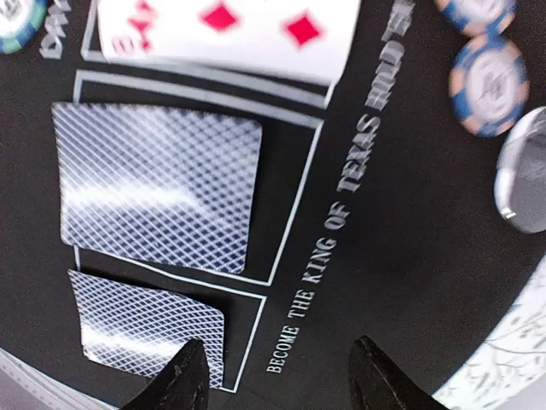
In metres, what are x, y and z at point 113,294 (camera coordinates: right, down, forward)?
(-0.077, 0.044, 0.121)

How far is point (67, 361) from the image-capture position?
0.461 ft

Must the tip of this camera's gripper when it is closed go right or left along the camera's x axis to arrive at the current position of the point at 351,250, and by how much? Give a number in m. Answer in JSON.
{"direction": "right", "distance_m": 0.030}

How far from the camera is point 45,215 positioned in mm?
108

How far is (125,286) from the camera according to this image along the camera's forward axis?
0.394 ft

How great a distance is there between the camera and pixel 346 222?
0.108m

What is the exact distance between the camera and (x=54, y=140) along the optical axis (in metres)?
0.096

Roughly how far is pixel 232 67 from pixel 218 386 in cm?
16.2

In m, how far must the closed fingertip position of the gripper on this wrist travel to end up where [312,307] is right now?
0.034

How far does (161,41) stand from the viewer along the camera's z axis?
8.1 centimetres

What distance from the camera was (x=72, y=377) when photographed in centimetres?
14.5

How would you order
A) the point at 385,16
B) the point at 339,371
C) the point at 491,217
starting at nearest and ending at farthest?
the point at 385,16 → the point at 491,217 → the point at 339,371

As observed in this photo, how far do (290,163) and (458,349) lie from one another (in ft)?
0.497

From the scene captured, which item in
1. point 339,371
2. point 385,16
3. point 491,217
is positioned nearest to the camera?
point 385,16

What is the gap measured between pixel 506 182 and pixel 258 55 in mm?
114

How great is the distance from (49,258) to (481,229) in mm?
210

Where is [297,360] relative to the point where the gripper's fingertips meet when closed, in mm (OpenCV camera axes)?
(10, 28, 41)

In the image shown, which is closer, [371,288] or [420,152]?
[420,152]

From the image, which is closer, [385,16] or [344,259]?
[385,16]

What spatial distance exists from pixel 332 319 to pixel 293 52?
0.111 m

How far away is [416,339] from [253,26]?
0.527 ft

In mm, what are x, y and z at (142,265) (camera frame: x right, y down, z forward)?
(-58, 27, 117)

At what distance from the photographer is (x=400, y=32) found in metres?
0.081

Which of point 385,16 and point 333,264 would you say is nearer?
point 385,16

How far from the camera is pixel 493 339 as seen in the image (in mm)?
150

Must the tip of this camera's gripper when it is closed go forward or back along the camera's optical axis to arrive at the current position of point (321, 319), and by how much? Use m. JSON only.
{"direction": "forward", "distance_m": 0.032}

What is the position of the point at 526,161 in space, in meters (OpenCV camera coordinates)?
(0.112, -0.018, 0.094)
